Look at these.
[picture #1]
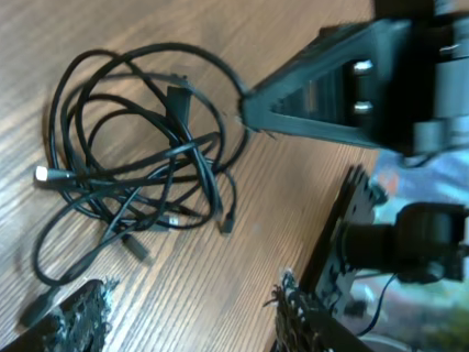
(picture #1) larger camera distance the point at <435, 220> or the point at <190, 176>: the point at <435, 220>
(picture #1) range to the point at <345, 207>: 54 centimeters
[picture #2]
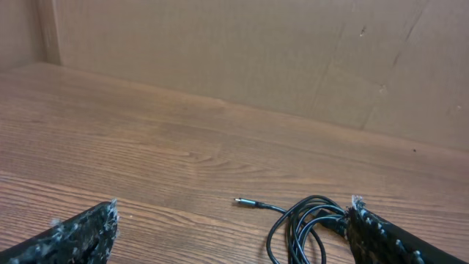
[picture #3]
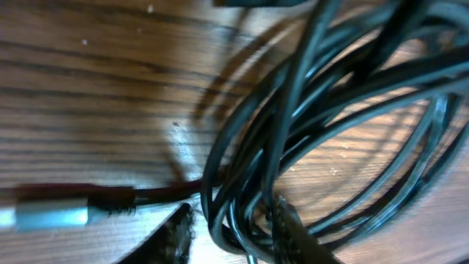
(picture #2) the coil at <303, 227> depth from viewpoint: 29 centimeters
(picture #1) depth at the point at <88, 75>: 30 centimeters
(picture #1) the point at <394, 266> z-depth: 44 centimeters
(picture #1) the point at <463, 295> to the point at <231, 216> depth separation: 97 centimeters
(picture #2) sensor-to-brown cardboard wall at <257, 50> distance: 56 centimeters
